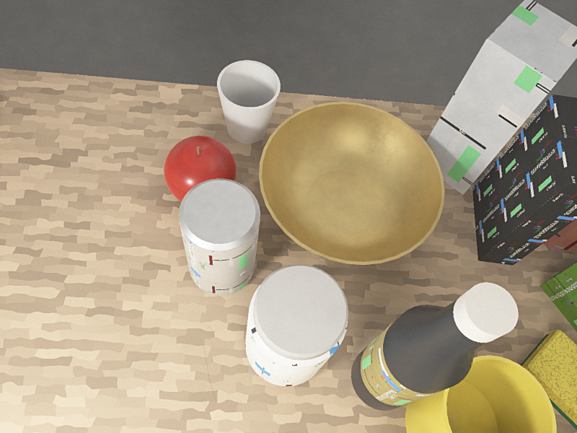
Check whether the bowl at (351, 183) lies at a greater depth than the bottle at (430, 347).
Yes
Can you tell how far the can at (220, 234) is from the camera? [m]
0.405 metres
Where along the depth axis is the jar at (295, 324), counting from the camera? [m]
0.376 metres
